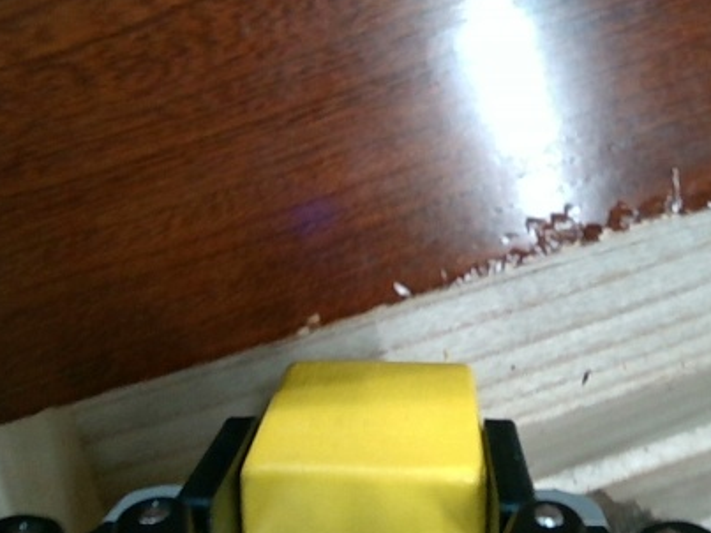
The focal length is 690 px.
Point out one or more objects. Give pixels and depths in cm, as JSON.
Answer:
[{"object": "box", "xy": [290, 46], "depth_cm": 14.7}, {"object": "block", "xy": [362, 496], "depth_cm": 13.5}]

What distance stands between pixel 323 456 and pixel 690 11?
5.07 inches

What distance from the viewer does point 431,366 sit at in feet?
0.57

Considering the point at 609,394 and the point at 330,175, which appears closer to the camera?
the point at 330,175

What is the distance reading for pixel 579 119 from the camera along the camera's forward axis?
0.494 feet

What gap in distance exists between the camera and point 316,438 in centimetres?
14.5

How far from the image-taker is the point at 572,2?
14.8 cm

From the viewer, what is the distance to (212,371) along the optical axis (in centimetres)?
24.3

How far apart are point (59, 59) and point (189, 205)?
0.04m

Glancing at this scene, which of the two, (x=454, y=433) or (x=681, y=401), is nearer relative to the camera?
(x=454, y=433)

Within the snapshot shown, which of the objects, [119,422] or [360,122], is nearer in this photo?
[360,122]

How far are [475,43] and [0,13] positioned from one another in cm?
10.2

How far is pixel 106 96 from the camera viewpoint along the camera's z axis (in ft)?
0.49

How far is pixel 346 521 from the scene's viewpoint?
5.39 inches

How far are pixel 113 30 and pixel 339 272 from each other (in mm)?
71

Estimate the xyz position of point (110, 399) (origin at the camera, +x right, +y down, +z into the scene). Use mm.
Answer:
(-82, 44, 243)

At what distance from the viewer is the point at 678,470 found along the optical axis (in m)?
0.21

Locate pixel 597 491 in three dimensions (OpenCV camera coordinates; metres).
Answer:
(0.075, 0.070, 0.211)
